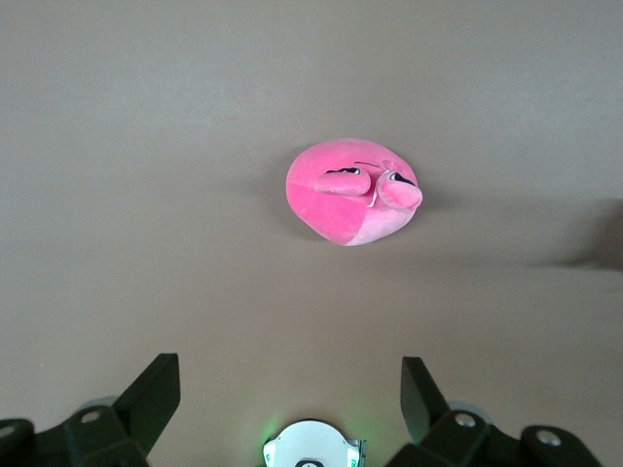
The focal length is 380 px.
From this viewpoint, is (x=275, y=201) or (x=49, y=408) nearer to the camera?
(x=275, y=201)

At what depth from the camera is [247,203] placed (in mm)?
605

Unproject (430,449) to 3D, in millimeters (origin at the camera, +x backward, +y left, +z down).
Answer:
(-88, -27, 50)

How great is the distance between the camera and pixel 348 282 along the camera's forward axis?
2.064 feet

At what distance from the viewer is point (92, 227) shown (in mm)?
629

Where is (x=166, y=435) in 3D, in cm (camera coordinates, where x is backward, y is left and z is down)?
(-72.8, 28.7, 38.5)

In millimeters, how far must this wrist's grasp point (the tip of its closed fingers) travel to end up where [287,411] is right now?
596

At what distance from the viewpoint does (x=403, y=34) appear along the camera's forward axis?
20.91 inches

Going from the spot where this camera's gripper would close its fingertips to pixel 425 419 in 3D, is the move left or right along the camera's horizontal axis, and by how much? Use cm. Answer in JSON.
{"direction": "right", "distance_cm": 4.5}

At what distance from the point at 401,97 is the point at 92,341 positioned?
677 millimetres

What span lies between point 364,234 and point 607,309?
0.45 metres

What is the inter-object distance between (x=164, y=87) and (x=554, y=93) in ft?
1.89

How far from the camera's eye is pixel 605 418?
0.67 meters

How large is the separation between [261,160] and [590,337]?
0.62 meters

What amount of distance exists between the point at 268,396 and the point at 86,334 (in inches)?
13.82

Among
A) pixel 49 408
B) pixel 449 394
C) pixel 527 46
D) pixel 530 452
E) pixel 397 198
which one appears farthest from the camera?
pixel 49 408

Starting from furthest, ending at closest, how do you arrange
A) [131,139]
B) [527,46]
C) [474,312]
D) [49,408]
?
[49,408], [474,312], [131,139], [527,46]

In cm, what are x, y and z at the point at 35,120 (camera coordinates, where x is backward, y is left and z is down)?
(-59.0, 44.0, -18.6)

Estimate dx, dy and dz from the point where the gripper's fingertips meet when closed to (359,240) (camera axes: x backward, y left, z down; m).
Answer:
(-0.345, -0.071, -0.058)

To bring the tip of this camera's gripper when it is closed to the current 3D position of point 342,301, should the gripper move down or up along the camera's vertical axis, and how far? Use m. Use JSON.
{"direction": "down", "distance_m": 0.045}

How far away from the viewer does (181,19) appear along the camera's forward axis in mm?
541

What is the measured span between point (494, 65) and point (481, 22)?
0.200ft

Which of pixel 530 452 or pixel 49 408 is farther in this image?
pixel 49 408

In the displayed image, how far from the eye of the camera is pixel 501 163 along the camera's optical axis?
568 mm

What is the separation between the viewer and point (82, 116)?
58.4 centimetres

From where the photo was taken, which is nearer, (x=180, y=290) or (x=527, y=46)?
(x=527, y=46)

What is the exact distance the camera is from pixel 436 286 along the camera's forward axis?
62.3 cm
